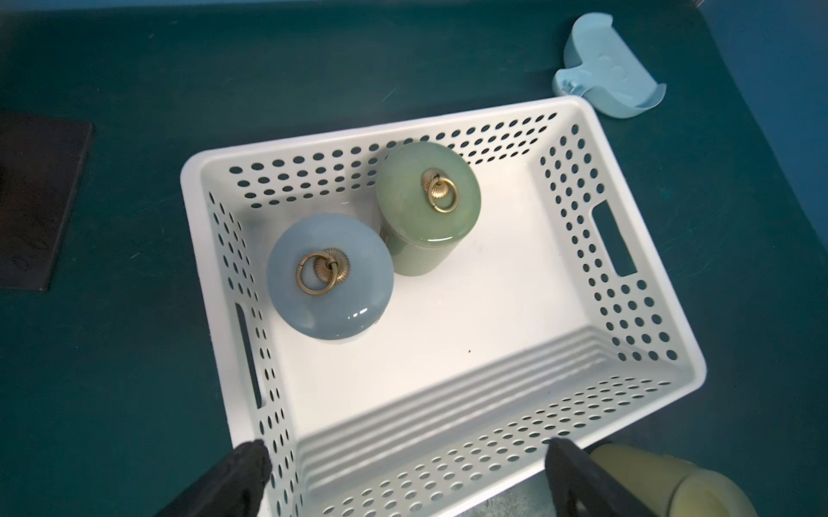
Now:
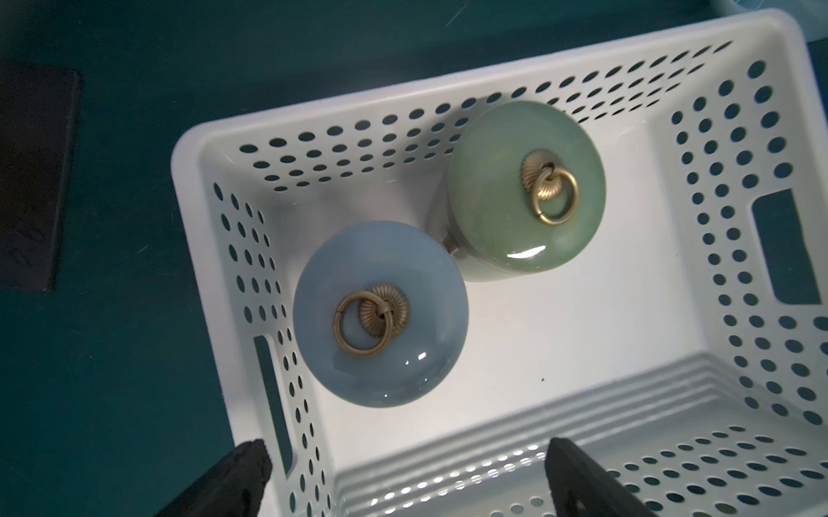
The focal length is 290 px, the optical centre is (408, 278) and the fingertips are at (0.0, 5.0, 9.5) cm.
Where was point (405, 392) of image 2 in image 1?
[349, 324]
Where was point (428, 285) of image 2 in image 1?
[363, 251]
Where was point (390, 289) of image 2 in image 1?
[335, 251]
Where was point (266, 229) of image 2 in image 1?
[243, 235]
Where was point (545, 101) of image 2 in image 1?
[445, 145]
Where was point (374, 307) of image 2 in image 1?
[325, 262]
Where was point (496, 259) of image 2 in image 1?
[410, 237]
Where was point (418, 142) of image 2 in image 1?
[360, 172]
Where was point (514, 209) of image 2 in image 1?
[418, 204]
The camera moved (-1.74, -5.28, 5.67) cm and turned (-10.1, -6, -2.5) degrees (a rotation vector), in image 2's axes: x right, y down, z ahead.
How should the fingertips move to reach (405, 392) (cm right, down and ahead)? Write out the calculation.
Match in image 1: (349, 324)
Lens distortion: small
With the camera's turn undone = (349, 324) rotated by (10.1, 6, 2.5) degrees = (380, 270)
Shift in y = 270 - 392 = -122 px
Pixels from centre = 270 - 278 = -8 px
Depth = (focal length × move down - pixels from centre × move ahead) / shift = (290 × (-5.28) - (-8) × 5.67) / (-122) = (-1531.2 - (-45.36)) / (-122) = -1485.84 / (-122) = 12.2 cm
Right of the camera ≈ -0.1 cm
Down from the camera ≈ 4.4 cm
From the fingertips = (right, down, depth) - fingertips = (-0.1, 4.4, 12.2) - (0.0, 5.0, 9.5) = (-0.1, -0.6, 2.7) cm
Between the fingers? no
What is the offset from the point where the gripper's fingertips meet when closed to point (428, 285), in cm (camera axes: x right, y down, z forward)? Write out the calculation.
Match in image 1: (363, 251)
Lens distortion: small
With the camera's turn undone = (363, 251) rotated by (10.1, 6, 2.5) degrees = (395, 197)
Shift in y = 197 - 285 = -88 px
Pixels from centre = 197 - 278 = -81 px
Depth = (focal length × move down - pixels from centre × move ahead) / shift = (290 × (-5.28) - (-81) × 5.67) / (-88) = (-1531.2 - (-459.27)) / (-88) = -1071.93 / (-88) = 12.2 cm
Right of the camera = (x - centre x) × depth / focal length = (428 - 408) × 12.2 / 290 = 0.8 cm
Down from the camera = (y - centre y) × depth / focal length = (285 - 278) × 12.2 / 290 = 0.3 cm
From the fingertips = (right, down, depth) - fingertips = (0.8, 0.3, 12.2) - (0.0, 5.0, 9.5) = (0.8, -4.7, 2.7) cm
Between the fingers? no
